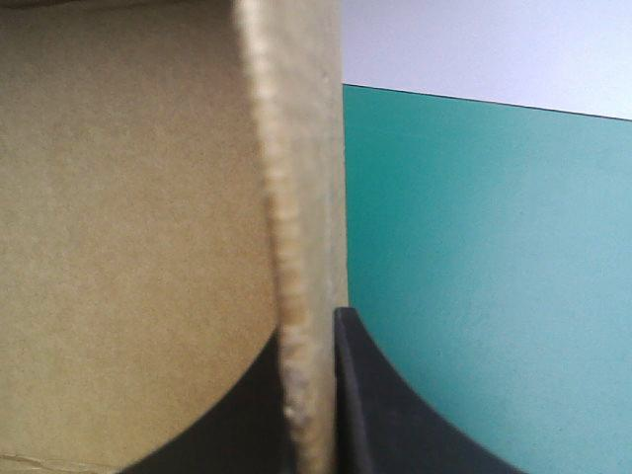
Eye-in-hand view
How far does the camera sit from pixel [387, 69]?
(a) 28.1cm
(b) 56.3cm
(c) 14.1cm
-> (b) 56.3cm
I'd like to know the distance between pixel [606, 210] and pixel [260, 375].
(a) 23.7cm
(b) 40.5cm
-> (b) 40.5cm
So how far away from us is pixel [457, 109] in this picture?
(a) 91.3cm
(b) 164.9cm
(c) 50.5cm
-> (c) 50.5cm
